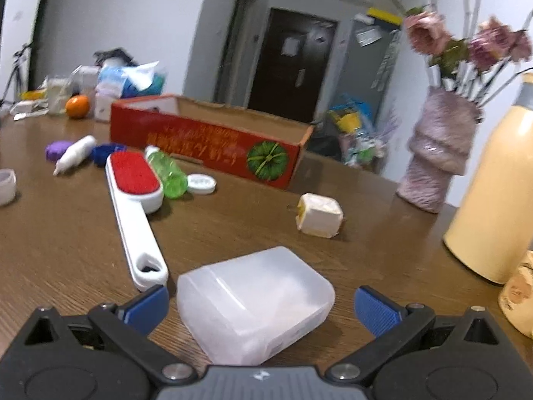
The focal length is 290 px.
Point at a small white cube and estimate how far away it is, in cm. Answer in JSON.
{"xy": [320, 219], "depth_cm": 30.9}
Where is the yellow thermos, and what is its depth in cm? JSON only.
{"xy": [508, 189], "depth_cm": 27.9}
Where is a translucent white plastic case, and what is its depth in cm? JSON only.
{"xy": [254, 308], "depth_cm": 15.1}
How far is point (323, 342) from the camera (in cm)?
18.5
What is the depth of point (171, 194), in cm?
31.6
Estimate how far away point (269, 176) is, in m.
0.407
